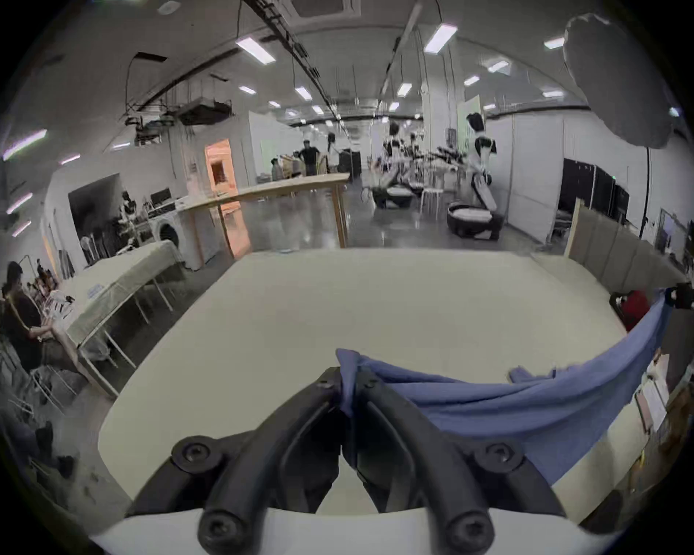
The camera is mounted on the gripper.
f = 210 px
Relative to the camera, pixel (458, 240) is deeper than pixel (281, 367) by 5.8 feet.
The depth of pixel (439, 111) is 12.9 feet.
Pixel (237, 252) is at a depth of 7.9 feet.
Pixel (178, 173) is at a depth of 15.9 feet.
Pixel (218, 131) sits 15.9 feet from the camera.
Pixel (245, 118) sits 15.4 feet from the camera.
